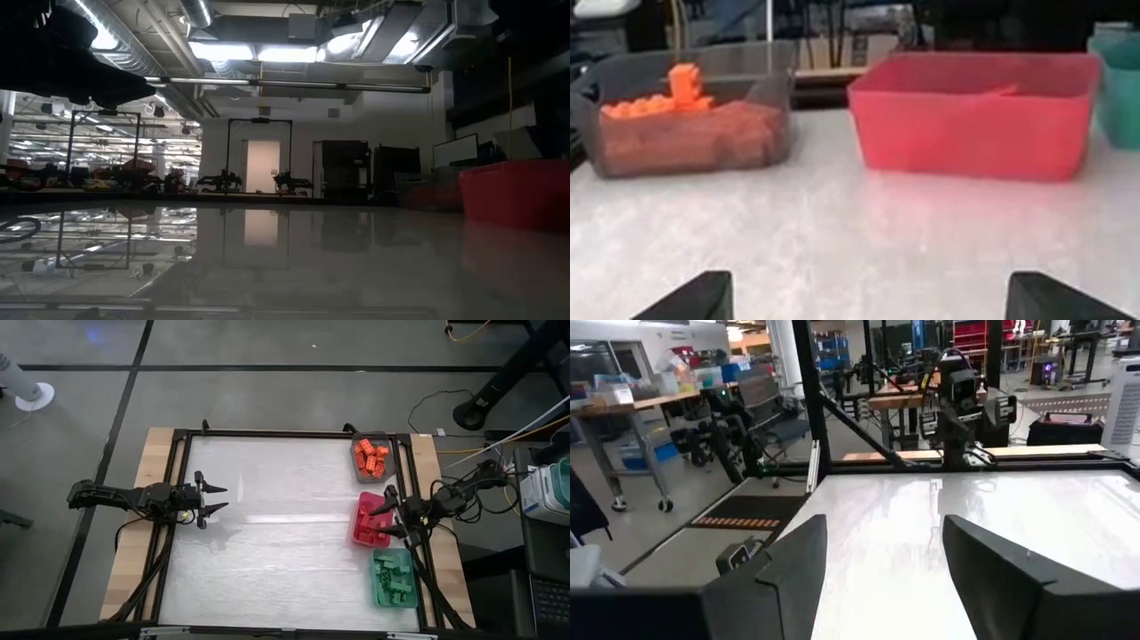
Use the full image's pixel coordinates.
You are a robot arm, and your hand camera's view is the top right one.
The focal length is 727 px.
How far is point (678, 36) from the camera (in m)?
2.314
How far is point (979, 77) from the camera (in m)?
0.654
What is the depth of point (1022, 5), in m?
1.010
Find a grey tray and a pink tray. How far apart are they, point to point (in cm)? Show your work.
Grey tray: pixel (685, 112), depth ≈ 61.4 cm
Pink tray: pixel (978, 112), depth ≈ 53.6 cm
Gap across the image ≈ 22.8 cm
Depth gap = 61.4 - 53.6 = 7.8 cm
Distance = √(gap across the image² + depth gap²) = √(22.8² + 7.8²) = 24.1 cm
